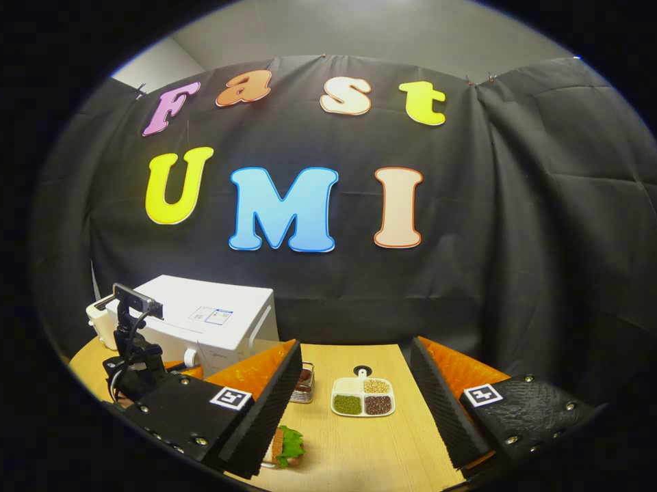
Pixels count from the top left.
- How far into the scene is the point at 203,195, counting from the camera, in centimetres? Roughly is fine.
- The point at 203,195 sits about 64 centimetres away.
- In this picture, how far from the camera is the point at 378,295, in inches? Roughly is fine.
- Its depth is about 28 inches.
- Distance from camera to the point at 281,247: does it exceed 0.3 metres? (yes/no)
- yes
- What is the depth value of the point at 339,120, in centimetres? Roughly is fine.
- Approximately 65 centimetres.
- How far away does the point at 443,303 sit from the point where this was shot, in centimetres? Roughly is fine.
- I'd say 69 centimetres.
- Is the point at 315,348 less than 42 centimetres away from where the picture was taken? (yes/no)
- no
